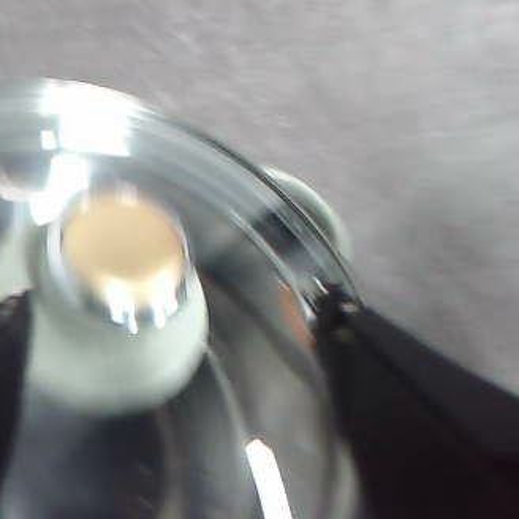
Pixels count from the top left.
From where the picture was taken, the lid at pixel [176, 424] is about 322 mm away.
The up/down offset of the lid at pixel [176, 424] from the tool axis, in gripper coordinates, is 150 mm down.
